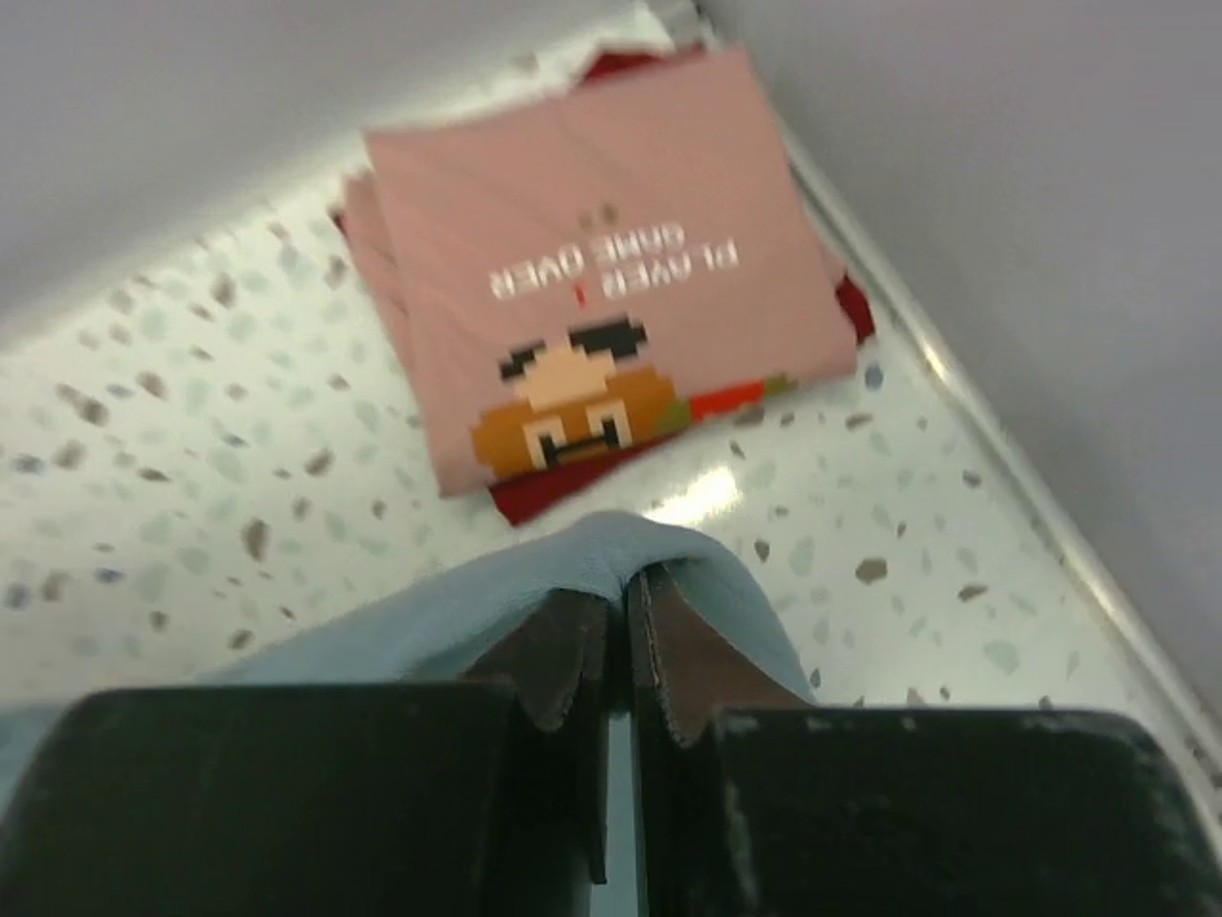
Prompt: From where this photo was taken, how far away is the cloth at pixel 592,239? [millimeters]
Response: 425

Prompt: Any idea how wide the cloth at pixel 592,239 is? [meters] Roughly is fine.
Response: 0.25

